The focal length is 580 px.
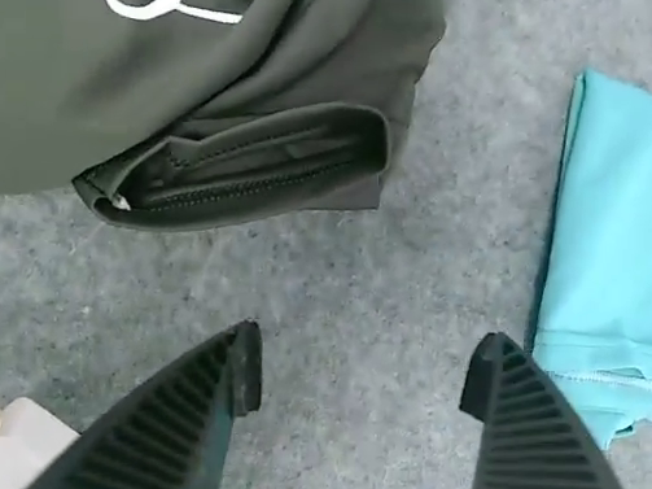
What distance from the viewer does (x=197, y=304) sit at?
0.752 feet

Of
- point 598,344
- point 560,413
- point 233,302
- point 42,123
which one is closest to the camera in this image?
point 560,413

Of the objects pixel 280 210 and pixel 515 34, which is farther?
pixel 515 34

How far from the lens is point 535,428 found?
0.319 feet

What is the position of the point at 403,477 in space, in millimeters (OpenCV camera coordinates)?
(36, 109, 275)

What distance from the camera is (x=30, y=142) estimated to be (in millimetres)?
201

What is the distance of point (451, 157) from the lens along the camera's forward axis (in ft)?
0.896

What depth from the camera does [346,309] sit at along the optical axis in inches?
10.08

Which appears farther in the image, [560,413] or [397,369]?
[397,369]

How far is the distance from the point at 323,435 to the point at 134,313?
99 millimetres

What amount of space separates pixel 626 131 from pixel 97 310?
25.7cm

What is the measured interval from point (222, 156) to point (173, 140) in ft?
0.064

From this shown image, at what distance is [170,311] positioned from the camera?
0.225 meters

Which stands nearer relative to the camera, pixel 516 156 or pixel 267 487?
pixel 267 487

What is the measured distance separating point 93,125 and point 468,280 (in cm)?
17.9

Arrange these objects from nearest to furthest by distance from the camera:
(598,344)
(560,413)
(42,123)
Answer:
(560,413), (42,123), (598,344)

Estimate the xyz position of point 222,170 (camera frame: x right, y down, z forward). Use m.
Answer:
(-0.039, -0.028, 0.220)

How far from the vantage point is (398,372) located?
26.9 cm

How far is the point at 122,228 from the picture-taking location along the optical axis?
0.711 feet

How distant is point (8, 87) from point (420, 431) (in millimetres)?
223

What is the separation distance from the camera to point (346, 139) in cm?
23.2

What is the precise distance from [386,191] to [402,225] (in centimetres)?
1.7

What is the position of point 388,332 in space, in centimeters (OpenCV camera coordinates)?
(2.8, 4.0, 26.5)
